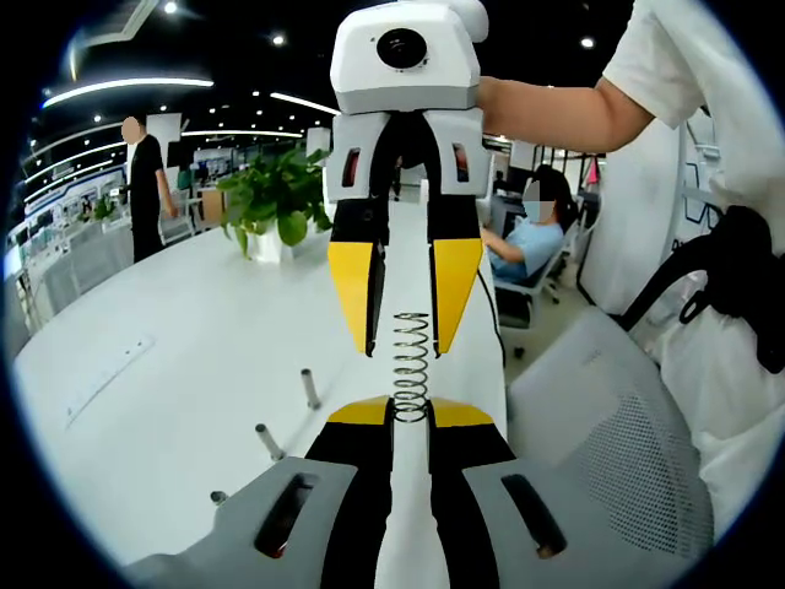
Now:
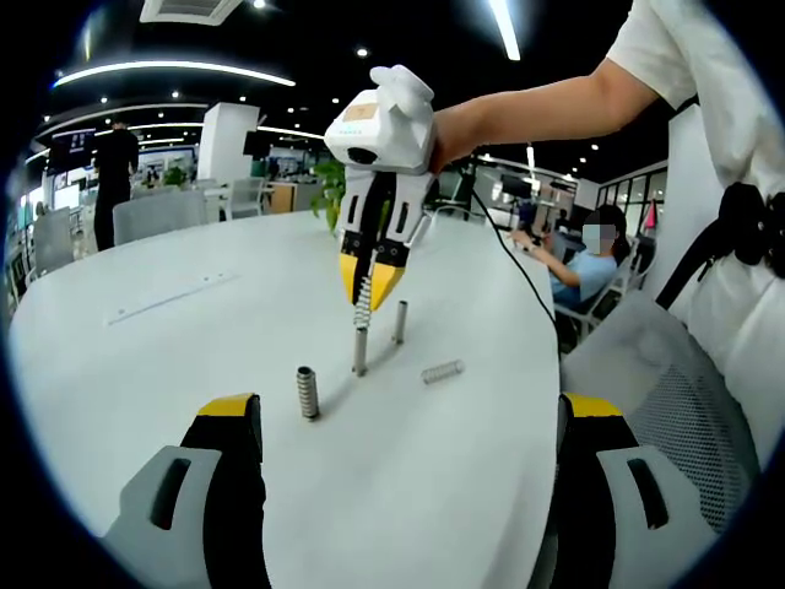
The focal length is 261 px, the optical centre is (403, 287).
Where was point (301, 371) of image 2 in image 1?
[215, 495]
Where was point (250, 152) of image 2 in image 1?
[175, 164]
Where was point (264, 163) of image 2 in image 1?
[190, 172]
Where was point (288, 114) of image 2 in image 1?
[211, 115]
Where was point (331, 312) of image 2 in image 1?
[245, 375]
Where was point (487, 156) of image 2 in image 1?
hidden
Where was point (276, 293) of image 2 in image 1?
[191, 358]
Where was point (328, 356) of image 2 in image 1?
[247, 439]
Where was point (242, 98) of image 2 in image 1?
[162, 108]
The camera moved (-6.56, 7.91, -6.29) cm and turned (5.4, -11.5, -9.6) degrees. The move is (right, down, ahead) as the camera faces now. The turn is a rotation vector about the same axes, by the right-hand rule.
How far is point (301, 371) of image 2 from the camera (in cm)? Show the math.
In image 1: (215, 495)
Lens distortion: too large to triangulate
Depth by eye ≈ 18.4 cm
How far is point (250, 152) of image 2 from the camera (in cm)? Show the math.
In image 1: (175, 164)
Lens distortion: too large to triangulate
Depth by eye ≈ 299.1 cm
